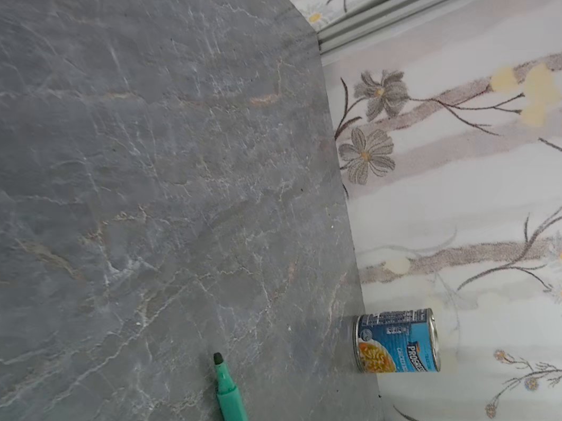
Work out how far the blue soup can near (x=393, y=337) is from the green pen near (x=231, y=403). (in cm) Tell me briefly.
Straight-line distance, the blue soup can near (x=393, y=337) to the green pen near (x=231, y=403): 31.3 centimeters.
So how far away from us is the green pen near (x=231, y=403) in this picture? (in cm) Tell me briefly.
The green pen near (x=231, y=403) is at a depth of 24.4 centimeters.
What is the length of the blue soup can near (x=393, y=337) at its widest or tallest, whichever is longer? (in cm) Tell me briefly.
The physical length of the blue soup can near (x=393, y=337) comes to roughly 11.5 centimeters.
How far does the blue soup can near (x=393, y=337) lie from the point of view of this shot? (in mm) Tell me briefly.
The camera is separated from the blue soup can near (x=393, y=337) by 501 millimeters.
